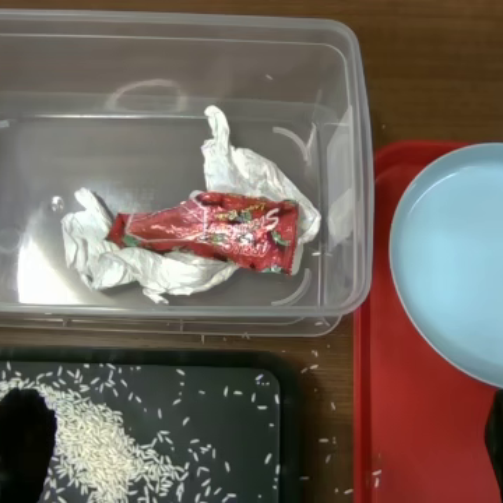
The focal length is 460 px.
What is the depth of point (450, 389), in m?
0.323
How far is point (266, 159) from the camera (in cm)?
34.9
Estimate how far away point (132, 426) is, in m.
0.313
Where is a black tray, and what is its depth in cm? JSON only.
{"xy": [228, 421], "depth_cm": 31.5}
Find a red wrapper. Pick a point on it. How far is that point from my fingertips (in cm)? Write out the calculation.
Where the fingertips would meet: pixel (265, 415), depth ≈ 9.5 cm
Red wrapper: pixel (234, 228), depth ≈ 32.1 cm
Ahead = object depth − fingertip depth = 32.1 − 9.5 = 22.6 cm
Right of the fingertips ≈ -2.4 cm
Down from the fingertips ≈ -5.2 cm
Total distance = √(ahead² + right² + down²) = √(22.6² + (-2.4)² + (-5.2)²) = 23.3 cm
